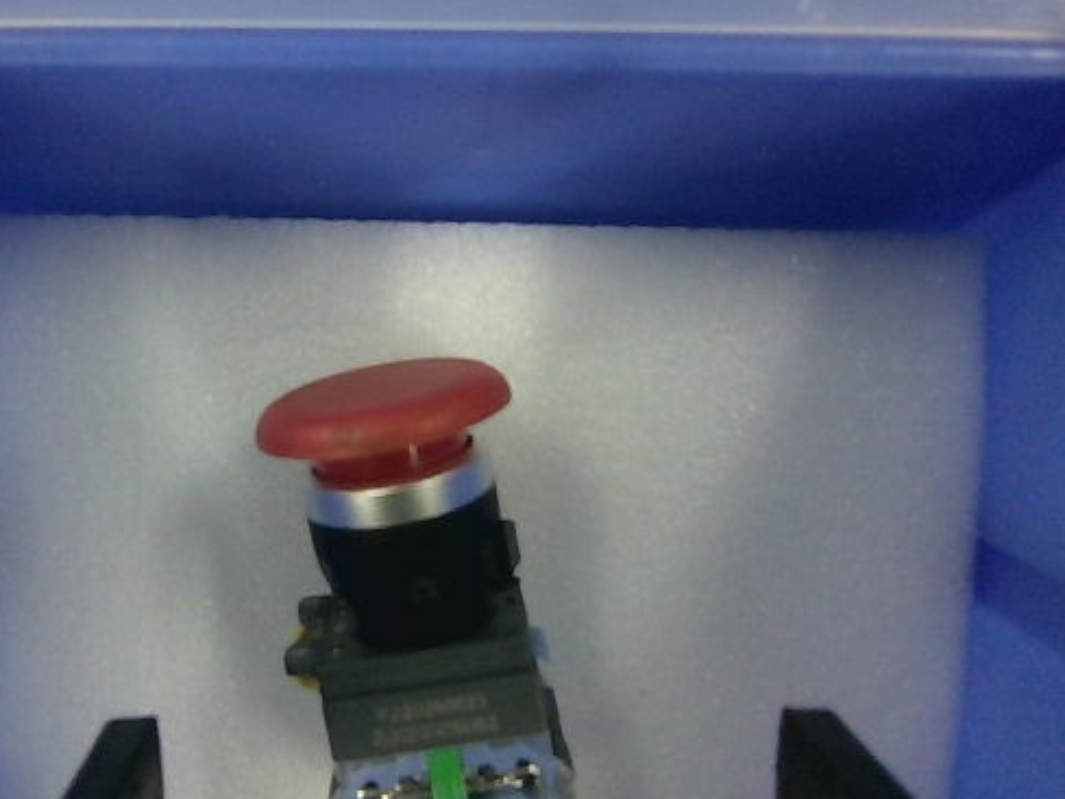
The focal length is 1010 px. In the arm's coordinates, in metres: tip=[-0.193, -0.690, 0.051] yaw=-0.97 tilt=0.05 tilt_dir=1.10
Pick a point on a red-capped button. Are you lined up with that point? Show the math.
Red-capped button: at (377, 425)
Going straight down, the gripper lands at: (464, 736)
Offset right in the picture ≈ -0.012 m
Offset up in the picture ≈ 0.051 m
Picture right, in the arm's axes = (cos(yaw), sin(yaw)) = (cos(-0.97), sin(-0.97)) = (0.565, -0.825)
Picture up, in the arm's axes = (-sin(yaw), cos(yaw)) = (0.825, 0.565)
Move = offset right × picture right + offset up × picture up = -0.012 × (0.565, -0.825) + 0.051 × (0.825, 0.565) = (0.035, 0.039) m
Goal = tip + move = (-0.193, -0.690) + (0.035, 0.039) = (-0.158, -0.651) m
Distance to move = √(0.035² + 0.039²) = 0.052 m
Lined up (within 0.02 m)? 0.052 ≥ 0.02, so no
